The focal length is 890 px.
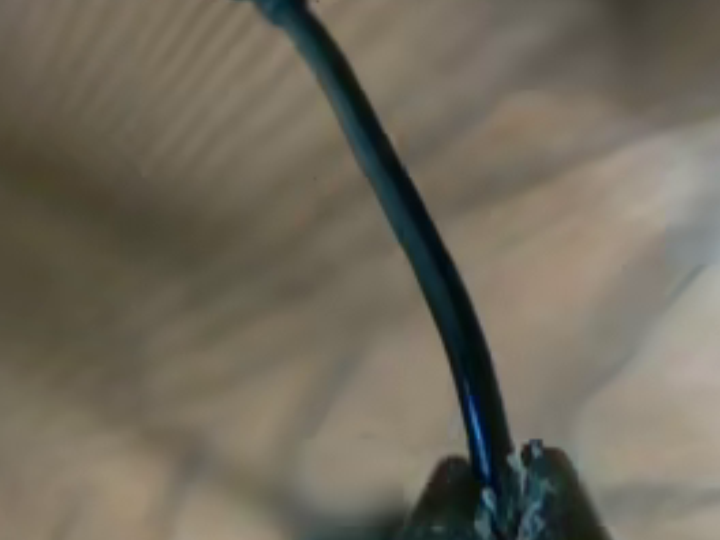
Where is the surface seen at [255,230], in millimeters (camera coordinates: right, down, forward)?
(-20, -8, 177)

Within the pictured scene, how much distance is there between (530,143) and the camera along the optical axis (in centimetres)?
12.7

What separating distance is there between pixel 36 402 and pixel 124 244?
0.359ft

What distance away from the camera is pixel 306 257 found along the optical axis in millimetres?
173

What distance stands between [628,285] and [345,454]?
96mm

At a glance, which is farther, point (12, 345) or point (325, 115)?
point (12, 345)

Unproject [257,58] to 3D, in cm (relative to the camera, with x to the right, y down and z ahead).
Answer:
(-1.7, -3.5, 15.0)

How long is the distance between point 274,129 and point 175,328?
7.7 cm

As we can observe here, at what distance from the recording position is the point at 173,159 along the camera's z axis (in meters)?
0.180

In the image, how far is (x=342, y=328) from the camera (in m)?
0.180

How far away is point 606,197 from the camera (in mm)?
124

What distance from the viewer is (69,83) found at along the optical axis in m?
0.185

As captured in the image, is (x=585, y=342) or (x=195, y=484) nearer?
(x=585, y=342)

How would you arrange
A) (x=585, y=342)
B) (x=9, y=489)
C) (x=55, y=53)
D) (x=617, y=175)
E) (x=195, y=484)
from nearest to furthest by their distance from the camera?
1. (x=617, y=175)
2. (x=585, y=342)
3. (x=55, y=53)
4. (x=195, y=484)
5. (x=9, y=489)

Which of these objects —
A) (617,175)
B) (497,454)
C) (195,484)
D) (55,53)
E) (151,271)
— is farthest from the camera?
(195,484)

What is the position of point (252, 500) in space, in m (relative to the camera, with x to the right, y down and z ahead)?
(-0.028, 0.062, 0.248)

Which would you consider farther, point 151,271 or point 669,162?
point 151,271

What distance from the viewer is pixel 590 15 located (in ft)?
0.359

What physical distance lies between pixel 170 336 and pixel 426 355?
0.255ft

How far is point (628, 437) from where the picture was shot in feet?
0.492

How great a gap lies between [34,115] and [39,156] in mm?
12

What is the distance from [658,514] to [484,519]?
91mm

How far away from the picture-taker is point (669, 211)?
11.9 centimetres
